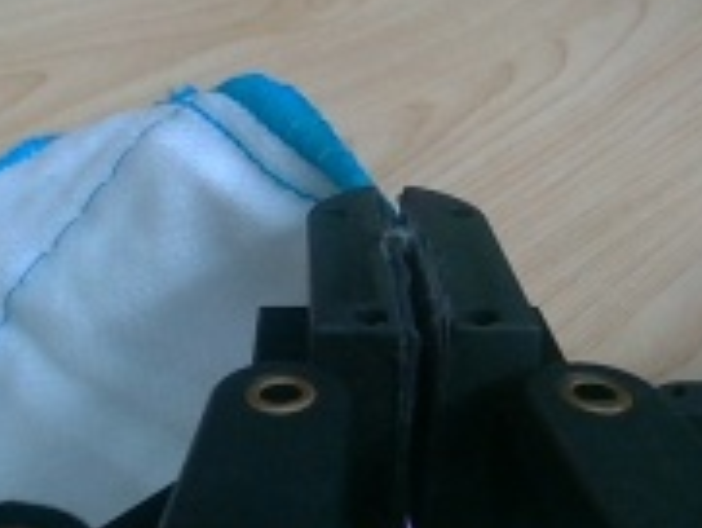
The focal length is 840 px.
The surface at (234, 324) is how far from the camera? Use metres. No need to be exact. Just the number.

0.16

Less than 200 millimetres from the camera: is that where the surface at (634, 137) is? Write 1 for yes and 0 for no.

0

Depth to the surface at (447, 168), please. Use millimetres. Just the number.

266

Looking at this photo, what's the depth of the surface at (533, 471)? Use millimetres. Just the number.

72

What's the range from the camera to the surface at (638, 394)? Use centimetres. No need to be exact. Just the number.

7

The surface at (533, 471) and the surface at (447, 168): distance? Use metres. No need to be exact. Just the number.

0.20

